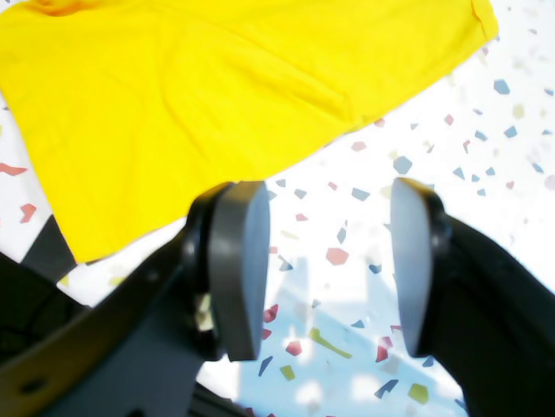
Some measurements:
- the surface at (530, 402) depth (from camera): 2.4 inches.
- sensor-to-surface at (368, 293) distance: 10.8 inches.
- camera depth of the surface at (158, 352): 3.0 inches.
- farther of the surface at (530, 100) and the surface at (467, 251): The surface at (530, 100).
